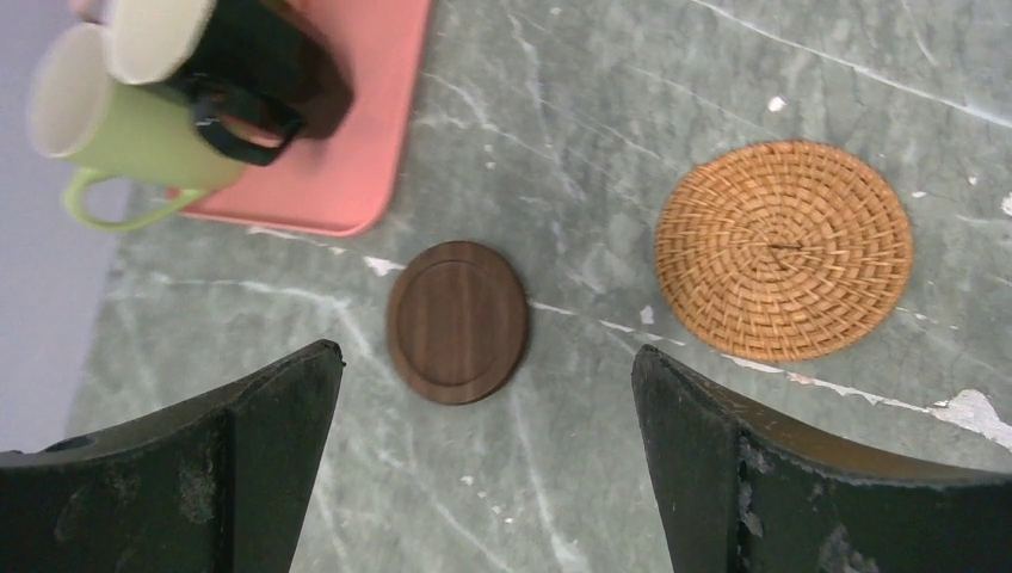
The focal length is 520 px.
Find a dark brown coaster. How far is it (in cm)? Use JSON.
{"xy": [458, 301], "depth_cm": 28.5}
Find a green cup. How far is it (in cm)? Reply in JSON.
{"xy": [103, 125], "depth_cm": 28.4}
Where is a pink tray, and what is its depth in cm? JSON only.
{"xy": [321, 191], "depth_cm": 34.2}
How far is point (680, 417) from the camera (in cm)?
10.8
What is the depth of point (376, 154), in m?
0.325
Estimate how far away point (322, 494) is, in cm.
31.5
